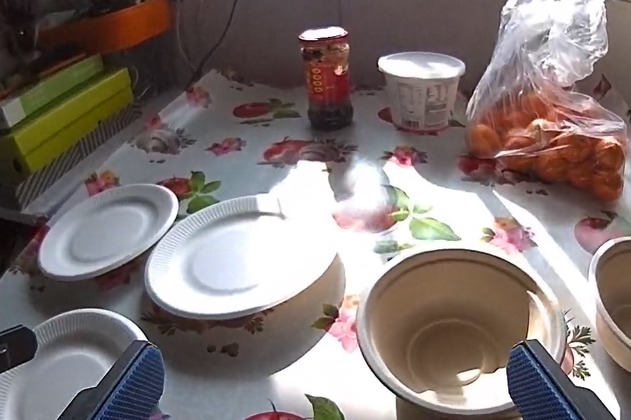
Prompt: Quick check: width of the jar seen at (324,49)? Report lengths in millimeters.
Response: 59 millimeters.

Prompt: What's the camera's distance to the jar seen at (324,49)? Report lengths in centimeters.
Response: 50.1 centimeters.

